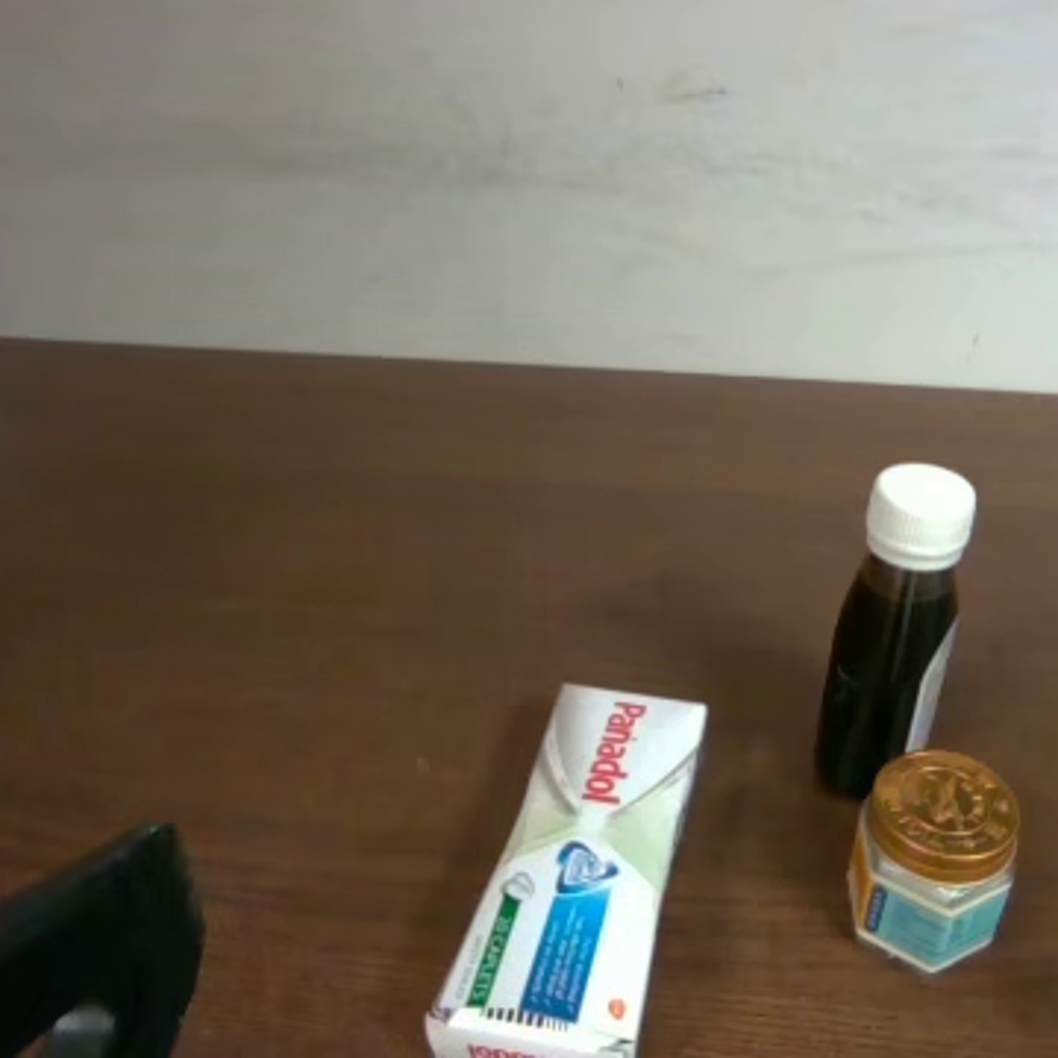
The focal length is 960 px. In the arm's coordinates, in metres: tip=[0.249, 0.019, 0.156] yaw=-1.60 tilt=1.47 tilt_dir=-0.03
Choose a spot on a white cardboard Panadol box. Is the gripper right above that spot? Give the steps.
White cardboard Panadol box: pixel (542, 988)
Where the gripper would land: below the image
Error right in the image ~ -0.026 m
Error up in the image ~ 0.076 m
Image right, in the arm's axes = (cos(yaw), sin(yaw)) = (cos(-1.60), sin(-1.60)) = (-0.029, -1.000)
Image up, in the arm's axes = (-sin(yaw), cos(yaw)) = (1.000, -0.029)
Move = error right * image right + error up * image up = -0.026 * (-0.029, -1.000) + 0.076 * (1.000, -0.029) = (0.077, 0.024) m
Goal = tip + move = (0.249, 0.019) + (0.077, 0.024) = (0.326, 0.043) m
Length of the move = sqrt(0.077**2 + 0.024**2) = 0.081 m
Lined up (within 0.02 m)? 0.081 >= 0.02, so no
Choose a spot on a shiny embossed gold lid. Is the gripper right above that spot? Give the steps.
Shiny embossed gold lid: pixel (941, 806)
Where the gripper would land: below the image
Error right in the image ~ 0.080 m
Error up in the image ~ 0.120 m
Image right, in the arm's axes = (cos(yaw), sin(yaw)) = (cos(-1.60), sin(-1.60)) = (-0.029, -1.000)
Image up, in the arm's axes = (-sin(yaw), cos(yaw)) = (1.000, -0.029)
Move = error right * image right + error up * image up = 0.080 * (-0.029, -1.000) + 0.120 * (1.000, -0.029) = (0.118, -0.083) m
Goal = tip + move = (0.249, 0.019) + (0.118, -0.083) = (0.367, -0.064) m
Length of the move = sqrt(0.118**2 + (-0.083)**2) = 0.144 m
Lined up (within 0.02 m)? 0.144 >= 0.02, so no
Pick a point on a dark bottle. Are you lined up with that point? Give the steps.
Dark bottle: pixel (894, 630)
Where the gripper would land: below the image
Error right in the image ~ 0.073 m
Error up in the image ~ 0.170 m
Image right, in the arm's axes = (cos(yaw), sin(yaw)) = (cos(-1.60), sin(-1.60)) = (-0.029, -1.000)
Image up, in the arm's axes = (-sin(yaw), cos(yaw)) = (1.000, -0.029)
Move = error right * image right + error up * image up = 0.073 * (-0.029, -1.000) + 0.170 * (1.000, -0.029) = (0.168, -0.078) m
Goal = tip + move = (0.249, 0.019) + (0.168, -0.078) = (0.417, -0.059) m
Length of the move = sqrt(0.168**2 + (-0.078)**2) = 0.185 m
Lined up (within 0.02 m)? 0.185 >= 0.02, so no
